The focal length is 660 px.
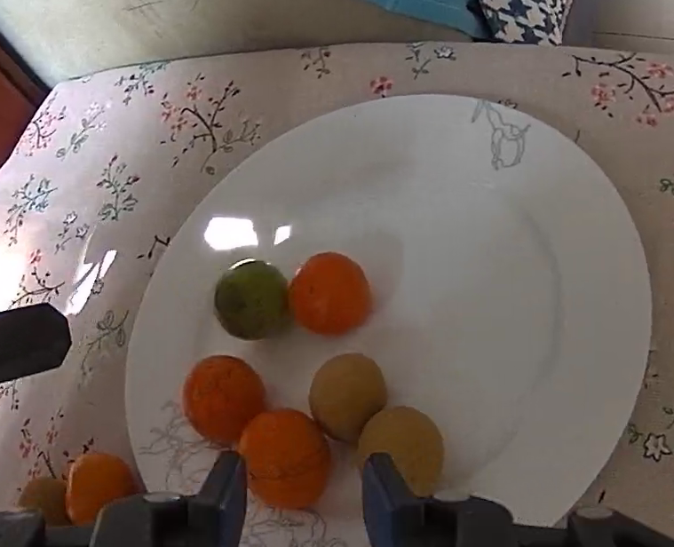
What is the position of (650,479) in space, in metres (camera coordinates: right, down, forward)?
(0.098, 0.062, 0.182)

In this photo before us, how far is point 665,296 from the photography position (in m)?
0.209

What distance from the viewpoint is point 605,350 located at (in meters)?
0.195

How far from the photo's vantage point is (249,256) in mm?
283

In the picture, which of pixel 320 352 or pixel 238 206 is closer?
pixel 320 352

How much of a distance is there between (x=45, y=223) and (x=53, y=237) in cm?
1.8

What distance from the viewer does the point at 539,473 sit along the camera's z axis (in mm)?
185

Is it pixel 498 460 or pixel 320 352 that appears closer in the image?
pixel 498 460

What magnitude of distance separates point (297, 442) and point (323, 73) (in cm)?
19.7

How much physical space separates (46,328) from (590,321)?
16.3 centimetres

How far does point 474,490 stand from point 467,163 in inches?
5.03

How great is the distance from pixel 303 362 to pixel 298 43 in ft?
0.617

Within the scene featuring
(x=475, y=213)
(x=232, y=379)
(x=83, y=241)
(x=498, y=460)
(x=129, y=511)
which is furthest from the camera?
(x=83, y=241)

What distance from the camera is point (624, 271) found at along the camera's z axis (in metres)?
0.204

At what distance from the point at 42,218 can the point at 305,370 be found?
226mm

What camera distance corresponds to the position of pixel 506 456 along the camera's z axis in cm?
19.5

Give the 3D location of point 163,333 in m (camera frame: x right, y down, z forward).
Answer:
(-0.073, 0.025, 0.273)

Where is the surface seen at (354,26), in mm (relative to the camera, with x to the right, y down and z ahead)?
(10, -127, 322)

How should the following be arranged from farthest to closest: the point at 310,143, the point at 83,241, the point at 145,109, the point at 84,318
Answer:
the point at 145,109, the point at 83,241, the point at 84,318, the point at 310,143

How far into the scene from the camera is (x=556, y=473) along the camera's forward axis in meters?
0.182

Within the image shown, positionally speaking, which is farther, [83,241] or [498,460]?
[83,241]

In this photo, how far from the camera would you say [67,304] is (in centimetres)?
33.0

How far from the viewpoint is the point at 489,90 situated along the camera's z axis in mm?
278
